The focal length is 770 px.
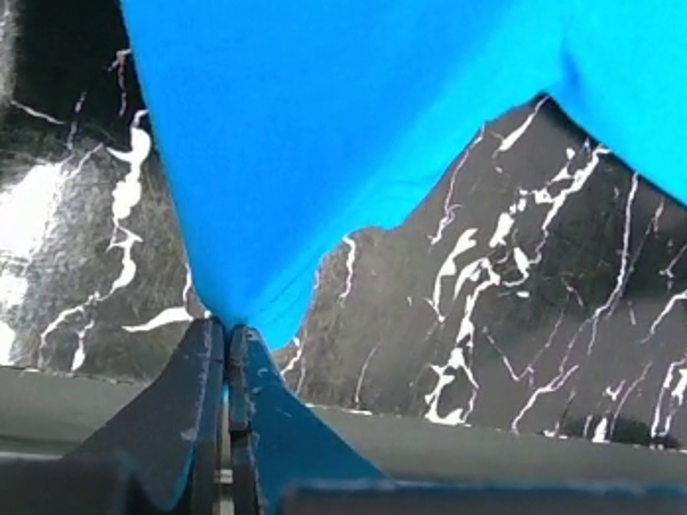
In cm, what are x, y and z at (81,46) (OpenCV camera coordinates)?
(-7.5, -6.1, 21.1)

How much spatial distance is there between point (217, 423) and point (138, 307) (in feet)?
0.538

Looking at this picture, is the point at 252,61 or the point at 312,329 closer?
the point at 252,61

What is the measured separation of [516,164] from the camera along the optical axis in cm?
31.3

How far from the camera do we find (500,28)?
0.258 meters

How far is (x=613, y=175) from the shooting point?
1.127 ft

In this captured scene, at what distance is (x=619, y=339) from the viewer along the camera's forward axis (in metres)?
0.385

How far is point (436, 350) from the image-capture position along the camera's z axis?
0.326 metres

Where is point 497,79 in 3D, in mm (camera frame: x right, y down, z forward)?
(50, -60, 264)

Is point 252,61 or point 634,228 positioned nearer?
point 252,61

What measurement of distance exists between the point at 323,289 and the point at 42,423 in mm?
109

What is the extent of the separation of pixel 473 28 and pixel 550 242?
12.0 centimetres

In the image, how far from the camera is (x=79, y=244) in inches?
9.10

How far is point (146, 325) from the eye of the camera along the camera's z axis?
0.253 meters

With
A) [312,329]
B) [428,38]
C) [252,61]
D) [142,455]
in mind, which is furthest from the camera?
[312,329]

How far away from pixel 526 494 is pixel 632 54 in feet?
1.015

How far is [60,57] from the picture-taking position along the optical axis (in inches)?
8.25

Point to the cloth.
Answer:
[394,22]
